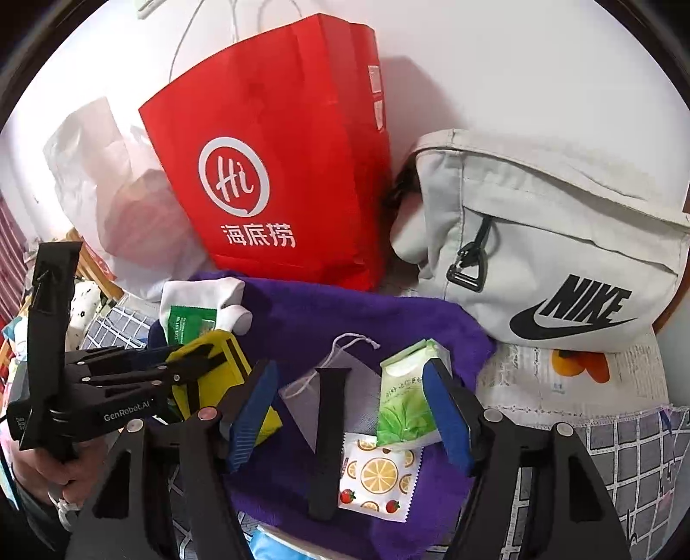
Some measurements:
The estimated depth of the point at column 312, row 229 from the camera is 22.9 centimeters.
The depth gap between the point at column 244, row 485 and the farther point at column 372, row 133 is 4.5 centimeters.
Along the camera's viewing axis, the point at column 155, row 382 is 12.7 centimeters out.
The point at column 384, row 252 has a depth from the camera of 27.9 centimeters.
